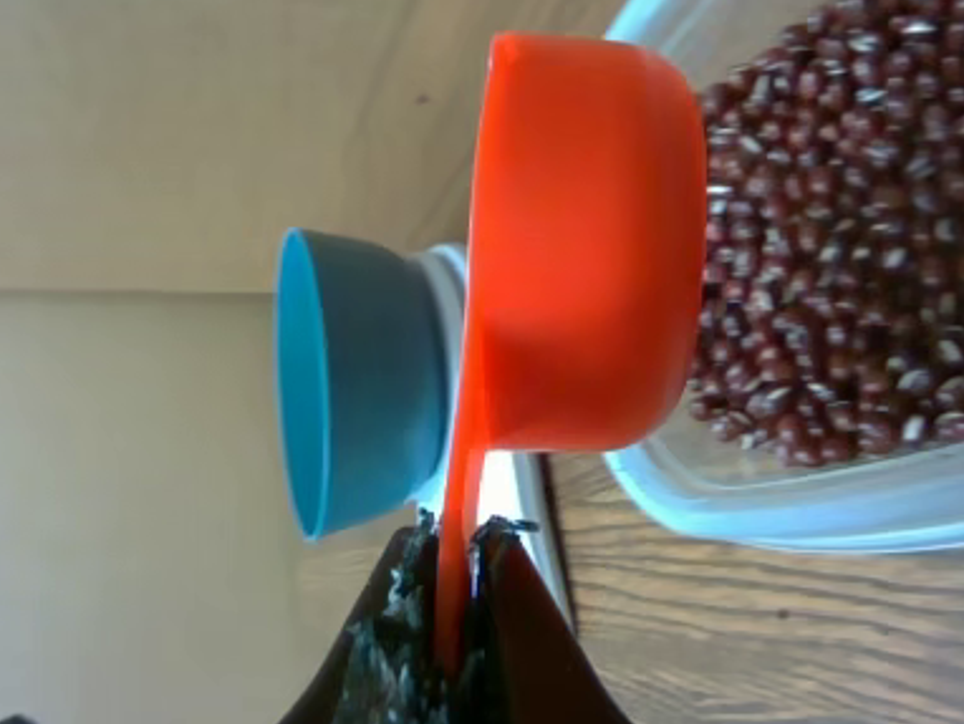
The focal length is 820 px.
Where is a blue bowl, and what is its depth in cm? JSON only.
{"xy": [359, 324], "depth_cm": 38.0}
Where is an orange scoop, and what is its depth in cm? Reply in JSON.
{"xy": [589, 160], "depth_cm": 10.2}
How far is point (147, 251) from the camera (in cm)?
98.8
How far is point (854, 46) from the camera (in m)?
0.17
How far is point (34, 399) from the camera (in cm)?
106.1
